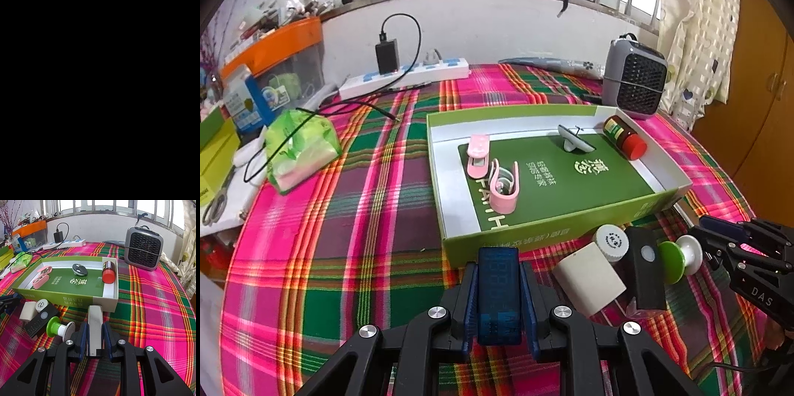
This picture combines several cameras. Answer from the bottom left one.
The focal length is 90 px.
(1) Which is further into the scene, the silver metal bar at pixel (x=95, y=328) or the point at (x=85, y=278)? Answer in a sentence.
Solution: Measured from the camera, the farther of the silver metal bar at pixel (x=95, y=328) and the point at (x=85, y=278) is the point at (x=85, y=278).
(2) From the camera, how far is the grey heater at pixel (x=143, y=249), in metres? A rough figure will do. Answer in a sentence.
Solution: The grey heater at pixel (x=143, y=249) sits 0.22 metres from the camera.
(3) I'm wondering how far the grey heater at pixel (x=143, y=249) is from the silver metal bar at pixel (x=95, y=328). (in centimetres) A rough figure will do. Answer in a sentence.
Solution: distance from the silver metal bar at pixel (x=95, y=328) to the grey heater at pixel (x=143, y=249) is roughly 25 centimetres
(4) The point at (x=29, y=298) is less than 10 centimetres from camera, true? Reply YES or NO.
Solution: NO.
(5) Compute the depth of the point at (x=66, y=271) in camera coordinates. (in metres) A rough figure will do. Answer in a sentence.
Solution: The camera is separated from the point at (x=66, y=271) by 0.24 metres.
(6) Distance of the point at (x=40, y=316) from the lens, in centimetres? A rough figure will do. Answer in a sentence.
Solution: The point at (x=40, y=316) is at a depth of 12 centimetres.
